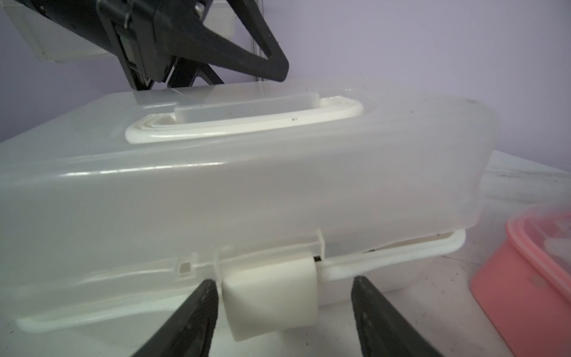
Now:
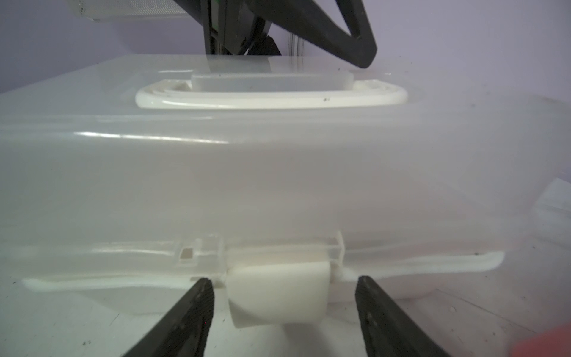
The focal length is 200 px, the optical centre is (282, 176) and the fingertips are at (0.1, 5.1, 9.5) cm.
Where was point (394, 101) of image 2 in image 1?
[353, 114]
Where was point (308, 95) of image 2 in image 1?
[279, 116]
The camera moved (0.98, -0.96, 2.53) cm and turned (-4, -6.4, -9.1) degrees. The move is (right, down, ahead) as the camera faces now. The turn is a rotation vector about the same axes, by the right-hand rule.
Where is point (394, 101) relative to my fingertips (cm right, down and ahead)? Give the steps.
Match in image 1: (353, 114)
Lens distortion: small
Corrected for the turn = (353, 114) rotated by (4, 6.4, 9.1) degrees = (392, 110)
Disparity in y = 110 − 101 = 9 px, too small to triangulate
Estimated depth ≈ 8.8 cm
Right of the camera ≈ 4.9 cm
Down from the camera ≈ -3.1 cm
Offset = (right, down, depth) − fingertips = (4.9, -3.1, 8.8) − (0.1, 5.1, 9.5) = (4.8, -8.2, -0.7) cm
Between the fingers? no
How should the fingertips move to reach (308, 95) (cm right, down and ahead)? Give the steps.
Match in image 1: (279, 116)
Lens distortion: small, but non-square pixels can throw off triangulation
Estimated depth ≈ 8.8 cm
Right of the camera ≈ 1.1 cm
Down from the camera ≈ -3.3 cm
Offset = (right, down, depth) − fingertips = (1.1, -3.3, 8.8) − (0.1, 5.1, 9.5) = (1.0, -8.4, -0.7) cm
Between the fingers? no
